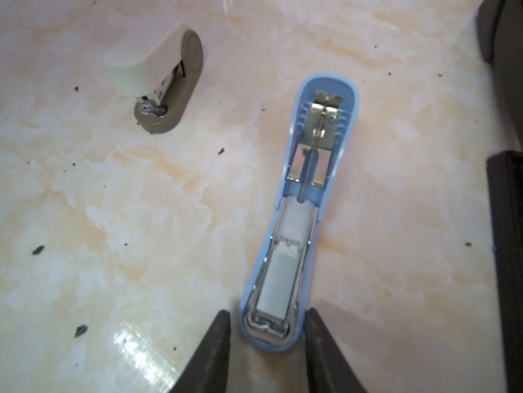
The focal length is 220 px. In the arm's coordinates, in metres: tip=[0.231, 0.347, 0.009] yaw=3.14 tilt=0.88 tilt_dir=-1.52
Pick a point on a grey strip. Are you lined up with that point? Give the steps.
Grey strip: pixel (277, 282)
Spot straight below the gripper: (263, 322)
Gap right in the picture ≈ 0.006 m
Gap up in the picture ≈ 0.015 m
Picture right, in the arm's axes = (cos(yaw), sin(yaw)) = (cos(3.14), sin(3.14)) = (-1.000, 0.002)
Picture up, in the arm's axes = (-sin(yaw), cos(yaw)) = (-0.002, -1.000)
Move = gap right × picture right + gap up × picture up = 0.006 × (-1.000, 0.002) + 0.015 × (-0.002, -1.000) = (-0.006, -0.015) m
Goal = tip + move = (0.231, 0.347) + (-0.006, -0.015) = (0.225, 0.332) m
Distance to move = √((-0.006)² + (-0.015)²) = 0.016 m
Lined up (within 0.02 m)? 0.016 < 0.02, so yes
